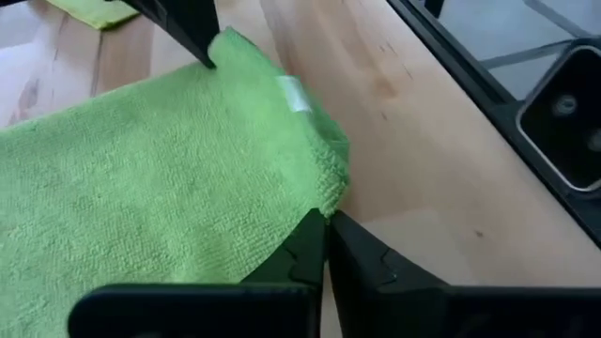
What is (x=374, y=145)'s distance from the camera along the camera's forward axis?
0.159 meters

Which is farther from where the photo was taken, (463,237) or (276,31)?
(276,31)

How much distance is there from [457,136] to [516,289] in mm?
137

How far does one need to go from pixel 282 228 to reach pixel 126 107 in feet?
0.422

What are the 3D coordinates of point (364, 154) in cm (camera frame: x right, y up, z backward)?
(3.2, 0.9, -15.6)

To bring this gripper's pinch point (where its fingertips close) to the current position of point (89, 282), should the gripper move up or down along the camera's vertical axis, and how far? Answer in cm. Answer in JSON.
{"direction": "down", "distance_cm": 2.7}

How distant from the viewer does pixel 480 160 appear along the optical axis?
148mm

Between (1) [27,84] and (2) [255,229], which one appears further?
(1) [27,84]

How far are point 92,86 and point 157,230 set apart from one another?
137 millimetres

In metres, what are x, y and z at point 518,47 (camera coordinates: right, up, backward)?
(0.977, 0.565, -1.361)

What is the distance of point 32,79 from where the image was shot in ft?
0.717

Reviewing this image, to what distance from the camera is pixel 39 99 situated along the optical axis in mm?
204

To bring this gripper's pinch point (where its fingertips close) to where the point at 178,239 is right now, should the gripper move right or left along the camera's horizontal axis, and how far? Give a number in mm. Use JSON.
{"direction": "left", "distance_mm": 63}

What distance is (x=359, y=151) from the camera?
157mm

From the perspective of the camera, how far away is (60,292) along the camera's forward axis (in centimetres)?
12.6

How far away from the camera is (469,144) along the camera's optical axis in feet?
0.506

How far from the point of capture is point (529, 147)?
143 mm

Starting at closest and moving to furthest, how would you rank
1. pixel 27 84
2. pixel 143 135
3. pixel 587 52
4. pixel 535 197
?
pixel 587 52 < pixel 535 197 < pixel 143 135 < pixel 27 84

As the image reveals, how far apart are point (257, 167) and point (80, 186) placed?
0.307ft

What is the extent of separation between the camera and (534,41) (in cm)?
137.6

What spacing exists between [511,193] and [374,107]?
0.081m

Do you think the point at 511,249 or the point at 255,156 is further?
the point at 255,156

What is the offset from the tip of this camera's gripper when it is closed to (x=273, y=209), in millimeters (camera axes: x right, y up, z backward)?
(-23, 2, -25)

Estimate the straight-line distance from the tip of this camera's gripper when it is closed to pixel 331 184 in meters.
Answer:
0.030

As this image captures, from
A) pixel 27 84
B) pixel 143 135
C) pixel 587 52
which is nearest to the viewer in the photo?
pixel 587 52

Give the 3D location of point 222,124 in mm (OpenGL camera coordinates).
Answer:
(-45, 27, -169)
